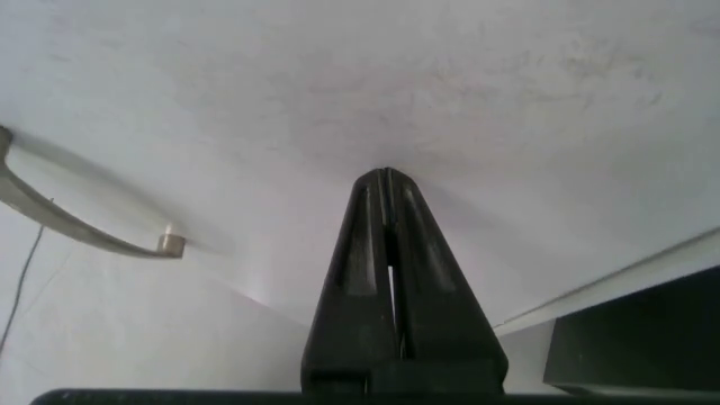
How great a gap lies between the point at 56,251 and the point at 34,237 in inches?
3.86

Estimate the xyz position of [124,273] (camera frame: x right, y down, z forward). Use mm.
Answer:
(-609, 195, 959)

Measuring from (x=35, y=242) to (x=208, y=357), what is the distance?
2.118 ft

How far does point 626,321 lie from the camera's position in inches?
20.66

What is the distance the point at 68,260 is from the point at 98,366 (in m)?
0.31

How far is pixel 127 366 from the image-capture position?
0.87 meters

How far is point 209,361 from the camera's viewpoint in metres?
0.84

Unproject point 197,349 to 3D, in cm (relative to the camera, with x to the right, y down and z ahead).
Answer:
(-37.4, 35.2, 85.9)

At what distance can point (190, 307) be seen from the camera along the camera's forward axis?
2.945 ft

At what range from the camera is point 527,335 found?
0.77m

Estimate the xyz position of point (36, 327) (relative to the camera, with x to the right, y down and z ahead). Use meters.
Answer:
(-0.828, 0.333, 0.946)

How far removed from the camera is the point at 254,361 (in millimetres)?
830

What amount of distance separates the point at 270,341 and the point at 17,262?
2.588ft

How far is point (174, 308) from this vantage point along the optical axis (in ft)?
2.96

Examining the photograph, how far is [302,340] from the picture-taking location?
2.730 feet

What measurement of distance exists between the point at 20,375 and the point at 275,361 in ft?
2.15

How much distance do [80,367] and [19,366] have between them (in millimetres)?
170

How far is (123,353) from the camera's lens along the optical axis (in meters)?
0.88
